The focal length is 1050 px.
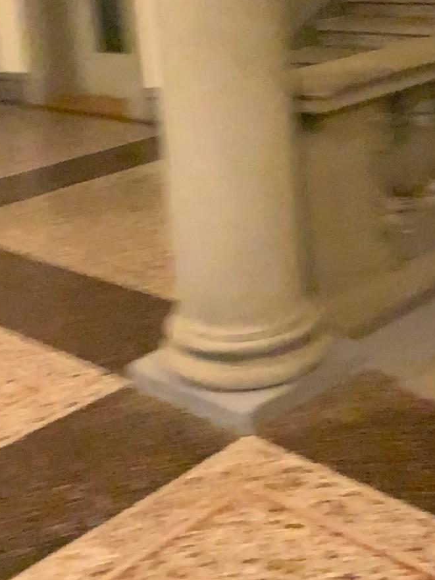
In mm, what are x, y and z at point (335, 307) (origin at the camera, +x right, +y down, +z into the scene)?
(393, 60, 3494)

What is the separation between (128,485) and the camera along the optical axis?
282 centimetres

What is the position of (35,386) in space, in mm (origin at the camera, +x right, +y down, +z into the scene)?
(-569, 297, 3421)

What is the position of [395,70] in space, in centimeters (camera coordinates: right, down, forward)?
(62, -76, 355)

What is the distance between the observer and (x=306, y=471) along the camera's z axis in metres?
2.80

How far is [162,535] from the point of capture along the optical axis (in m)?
2.60

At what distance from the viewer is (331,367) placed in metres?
3.32

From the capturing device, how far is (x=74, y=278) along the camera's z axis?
4.32m

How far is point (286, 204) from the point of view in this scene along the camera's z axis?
3.31 m

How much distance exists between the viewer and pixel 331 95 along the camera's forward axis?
3344 mm

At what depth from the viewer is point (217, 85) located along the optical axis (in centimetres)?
287

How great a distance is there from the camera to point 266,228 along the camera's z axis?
3.18 meters
